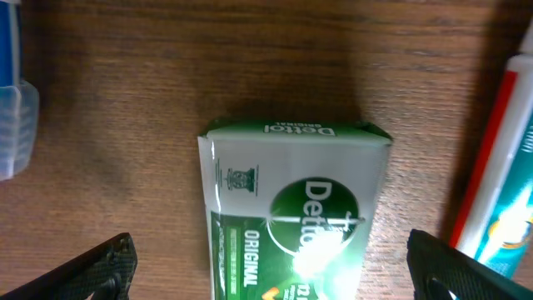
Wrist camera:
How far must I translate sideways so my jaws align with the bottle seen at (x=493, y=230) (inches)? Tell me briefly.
Should be 3.3 inches to the right.
